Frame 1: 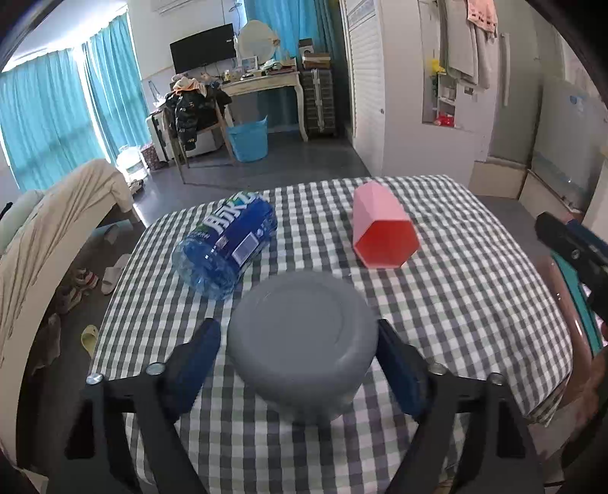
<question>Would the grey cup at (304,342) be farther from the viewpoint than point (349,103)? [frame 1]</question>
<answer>No</answer>
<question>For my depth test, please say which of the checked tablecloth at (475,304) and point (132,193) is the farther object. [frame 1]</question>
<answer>point (132,193)</answer>
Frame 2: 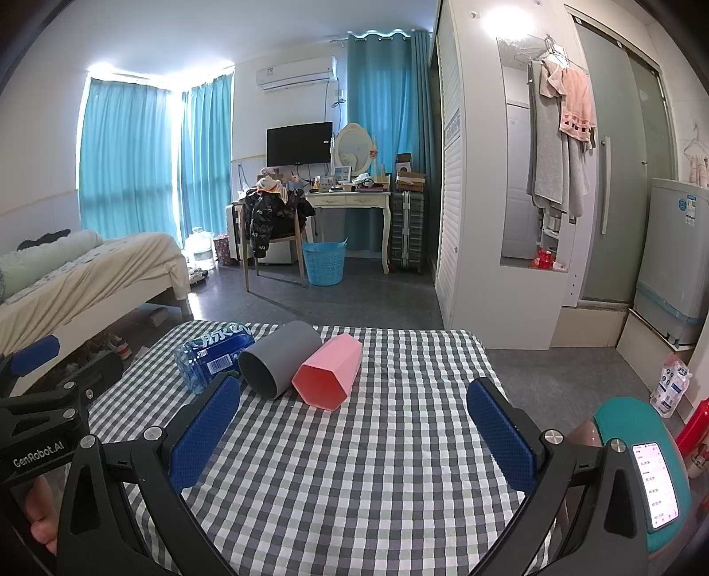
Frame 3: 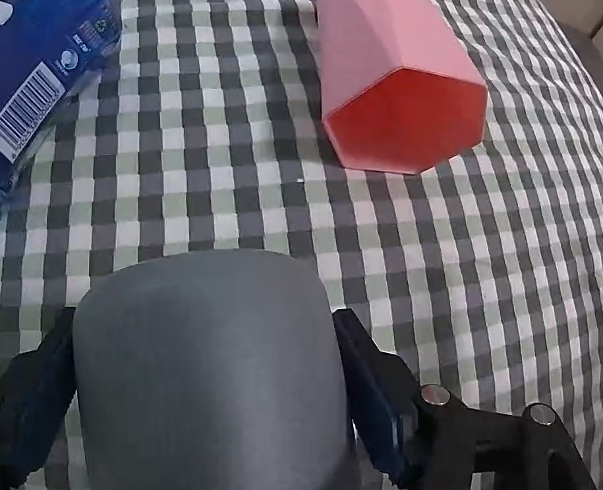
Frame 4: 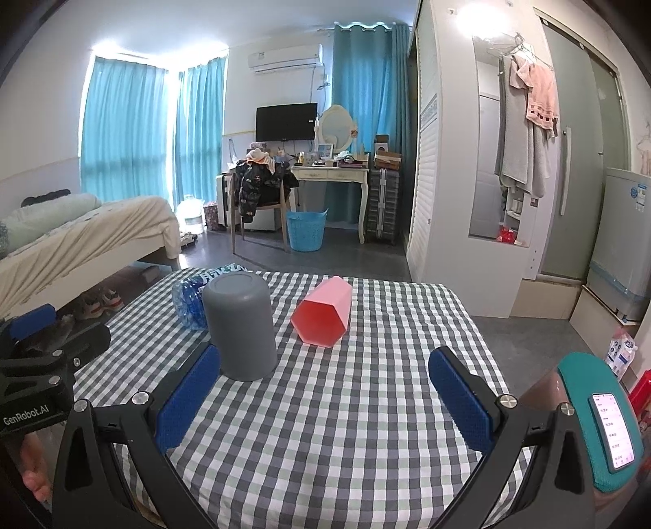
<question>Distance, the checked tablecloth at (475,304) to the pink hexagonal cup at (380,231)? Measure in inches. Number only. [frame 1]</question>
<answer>5.2</answer>
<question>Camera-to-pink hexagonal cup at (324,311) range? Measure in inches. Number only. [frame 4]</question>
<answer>11.2</answer>
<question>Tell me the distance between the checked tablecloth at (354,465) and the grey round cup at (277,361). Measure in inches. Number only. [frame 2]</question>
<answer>5.8</answer>
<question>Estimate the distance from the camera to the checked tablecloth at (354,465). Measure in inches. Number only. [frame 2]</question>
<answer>9.2</answer>
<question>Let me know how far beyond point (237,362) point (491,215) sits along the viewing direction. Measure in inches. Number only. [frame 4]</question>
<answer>31.7</answer>
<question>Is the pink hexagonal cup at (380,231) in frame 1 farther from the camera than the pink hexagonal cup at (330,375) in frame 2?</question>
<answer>No</answer>
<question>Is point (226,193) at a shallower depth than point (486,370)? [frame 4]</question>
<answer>No</answer>
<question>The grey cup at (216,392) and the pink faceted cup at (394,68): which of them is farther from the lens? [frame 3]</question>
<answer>pink faceted cup</answer>
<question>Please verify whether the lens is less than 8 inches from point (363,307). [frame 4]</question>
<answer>No</answer>
